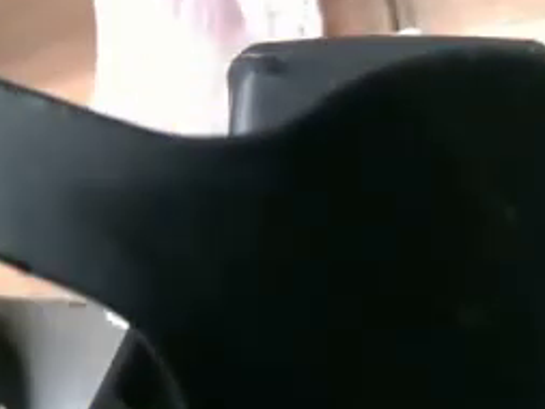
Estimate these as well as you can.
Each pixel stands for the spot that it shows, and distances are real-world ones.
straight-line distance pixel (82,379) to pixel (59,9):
135.4 cm.
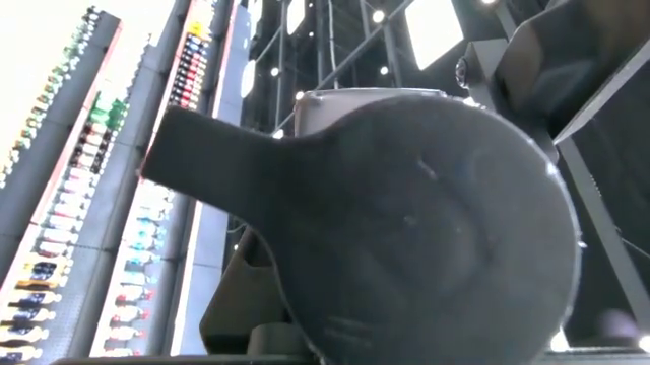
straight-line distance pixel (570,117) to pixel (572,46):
3.6 cm.
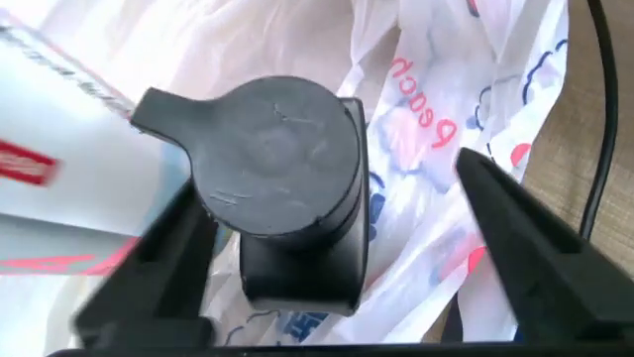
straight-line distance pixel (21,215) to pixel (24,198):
0.4 cm.
